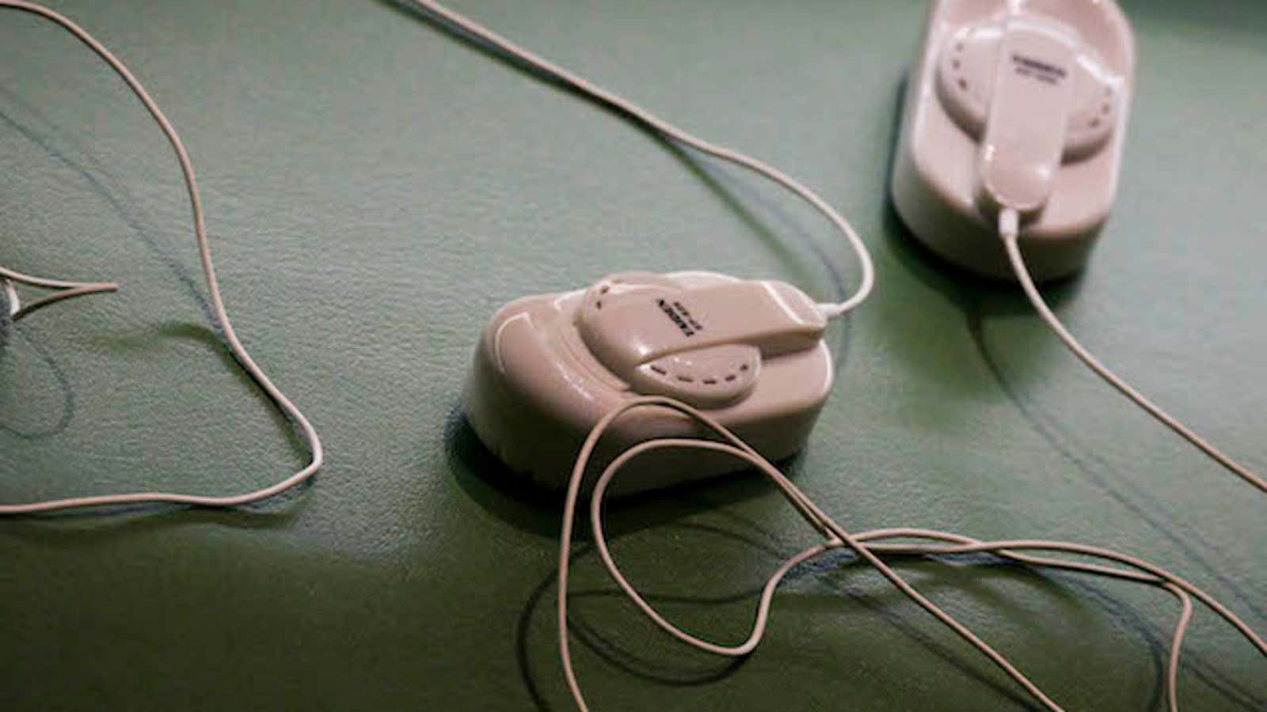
Q1. Is the earbud at (x=1026, y=103) or is the earbud on cradle at (x=650, y=356) the farther one from the camera?
A1. the earbud

Q2. Is the spot at pixel (x=600, y=54) or is the spot at pixel (x=325, y=573) the farther one from the camera?
A2. the spot at pixel (x=600, y=54)

Q3. distance from the earbud at (x=1026, y=103) to the earbud on cradle at (x=650, y=356) (cm)? Roughly is fine. Spell it out.
A3. fifteen centimetres

Q4. What's the camera's distance to the spot at pixel (x=165, y=245) (cm)? Roughly is fine. Spell it out.
A4. fifty-six centimetres

Q5. How much distance separates the camera from the spot at pixel (x=302, y=225) (cm)? Roughly is fine. Spell it out.
A5. fifty-eight centimetres

